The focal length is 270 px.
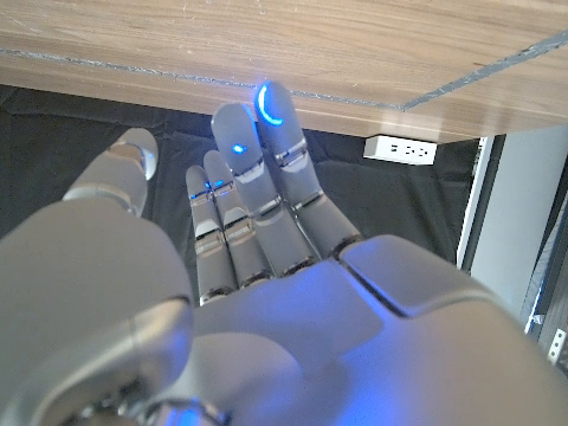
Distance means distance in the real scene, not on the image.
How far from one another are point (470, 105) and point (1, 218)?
102.5 cm

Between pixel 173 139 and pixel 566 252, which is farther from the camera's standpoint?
pixel 566 252

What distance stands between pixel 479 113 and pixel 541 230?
1.48 metres

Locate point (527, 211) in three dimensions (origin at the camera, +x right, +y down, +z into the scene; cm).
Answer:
(117.8, -0.5, 147.0)

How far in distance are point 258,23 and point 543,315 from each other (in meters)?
1.92

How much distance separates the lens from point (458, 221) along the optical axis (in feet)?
2.29

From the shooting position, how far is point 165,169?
648mm

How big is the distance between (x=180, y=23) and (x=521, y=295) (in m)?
1.91

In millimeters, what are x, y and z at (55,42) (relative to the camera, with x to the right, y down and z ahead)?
(-294, -202, 309)

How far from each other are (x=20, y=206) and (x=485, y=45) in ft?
3.08

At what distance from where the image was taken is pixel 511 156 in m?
1.43

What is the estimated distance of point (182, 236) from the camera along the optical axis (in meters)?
0.67

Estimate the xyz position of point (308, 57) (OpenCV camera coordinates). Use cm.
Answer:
(2.4, -15.3, 29.2)

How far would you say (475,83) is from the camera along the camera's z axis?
0.32 metres

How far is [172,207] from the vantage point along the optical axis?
66.1cm

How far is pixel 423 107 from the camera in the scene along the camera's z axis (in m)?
0.41

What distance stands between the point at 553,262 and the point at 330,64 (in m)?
1.74

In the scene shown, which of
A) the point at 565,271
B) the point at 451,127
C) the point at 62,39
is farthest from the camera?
the point at 565,271

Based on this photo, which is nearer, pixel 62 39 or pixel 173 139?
pixel 62 39

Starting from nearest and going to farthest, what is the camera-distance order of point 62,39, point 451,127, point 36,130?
1. point 62,39
2. point 451,127
3. point 36,130

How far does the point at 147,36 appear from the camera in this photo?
0.27 meters

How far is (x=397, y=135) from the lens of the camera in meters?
0.62
